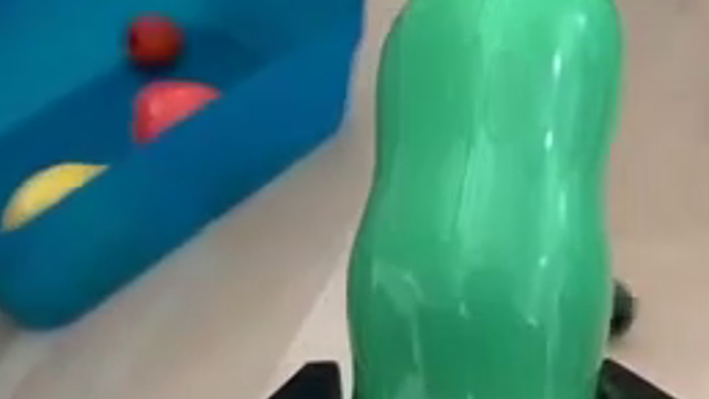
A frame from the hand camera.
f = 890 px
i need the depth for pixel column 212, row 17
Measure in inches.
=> 17.3 in
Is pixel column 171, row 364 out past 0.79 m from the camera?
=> No
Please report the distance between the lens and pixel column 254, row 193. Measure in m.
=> 0.373 m
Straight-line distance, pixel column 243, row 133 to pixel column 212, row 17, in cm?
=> 11.8 cm
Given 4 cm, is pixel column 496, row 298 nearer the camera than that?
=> No
